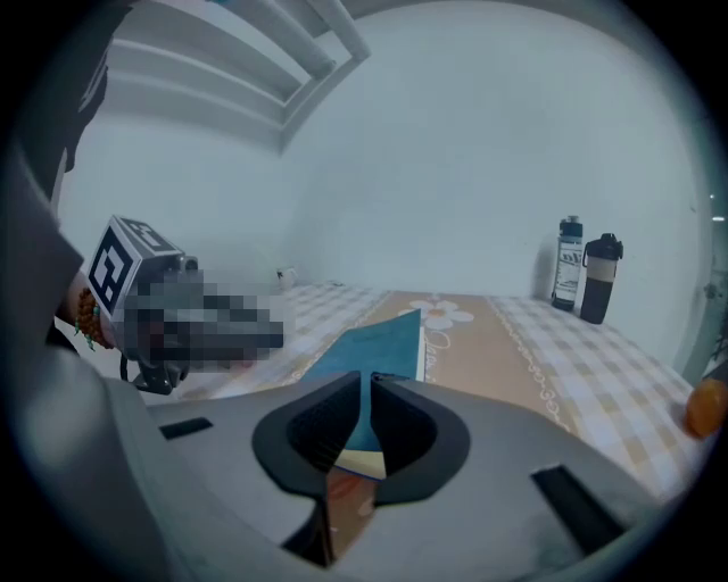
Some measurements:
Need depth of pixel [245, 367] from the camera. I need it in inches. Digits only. 8.6
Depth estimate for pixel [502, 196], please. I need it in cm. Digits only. 41.4
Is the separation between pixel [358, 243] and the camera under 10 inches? Nope
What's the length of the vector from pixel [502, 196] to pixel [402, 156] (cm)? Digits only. 35.8
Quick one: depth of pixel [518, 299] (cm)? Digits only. 42.9
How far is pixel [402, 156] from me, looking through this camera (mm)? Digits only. 507
